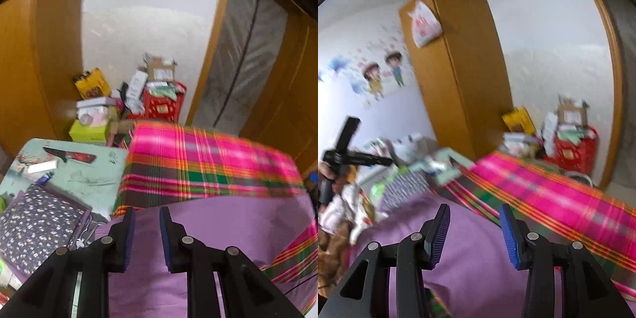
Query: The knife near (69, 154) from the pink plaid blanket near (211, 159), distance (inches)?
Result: 19 inches
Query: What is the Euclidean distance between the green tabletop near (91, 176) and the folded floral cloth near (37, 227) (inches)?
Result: 10 inches
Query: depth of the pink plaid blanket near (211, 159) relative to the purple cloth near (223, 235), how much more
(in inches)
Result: 6 inches
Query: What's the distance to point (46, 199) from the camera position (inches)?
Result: 12 inches
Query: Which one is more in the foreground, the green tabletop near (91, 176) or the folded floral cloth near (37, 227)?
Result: The folded floral cloth
